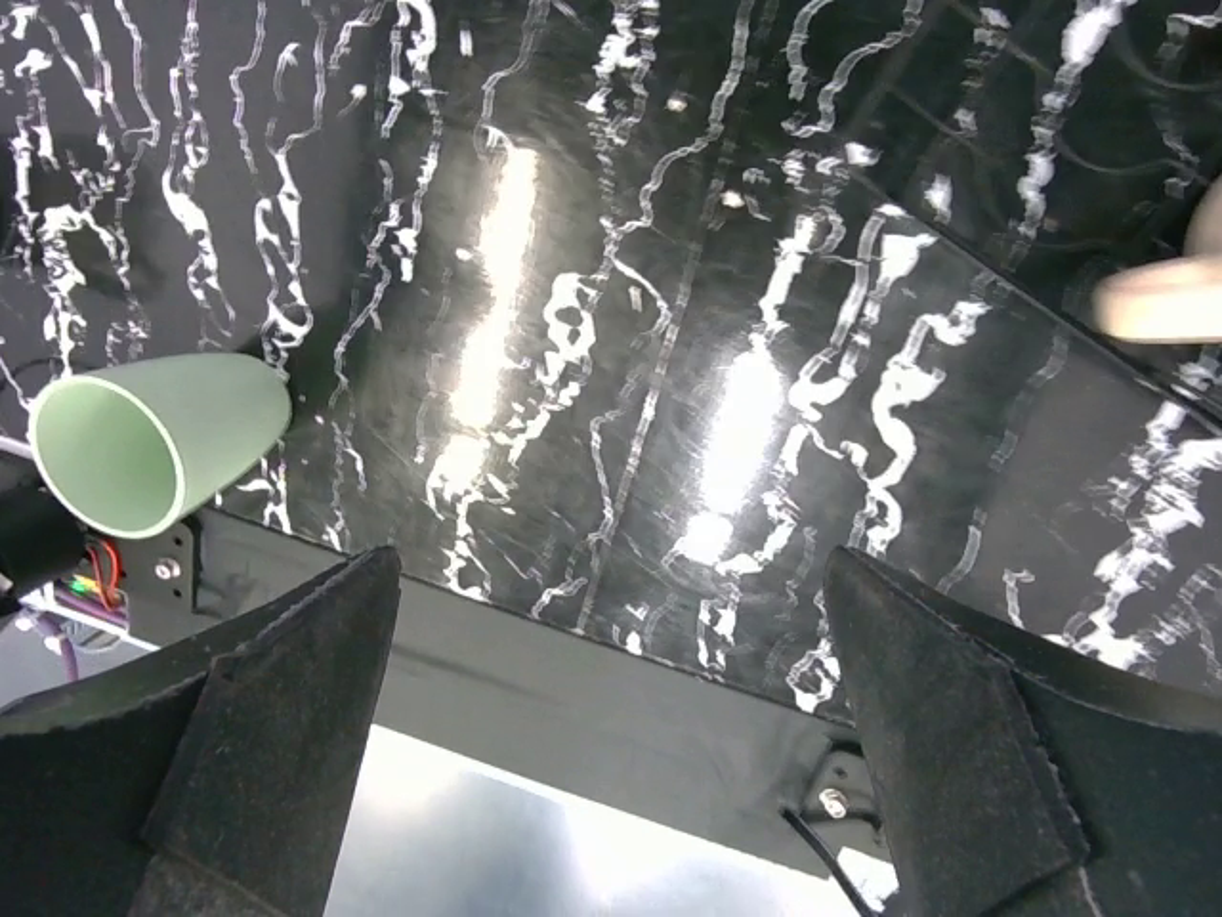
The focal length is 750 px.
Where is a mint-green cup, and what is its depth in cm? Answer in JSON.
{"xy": [138, 444], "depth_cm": 38.1}
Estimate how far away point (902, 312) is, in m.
0.351
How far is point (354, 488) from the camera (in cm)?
44.3
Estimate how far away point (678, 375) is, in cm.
38.2
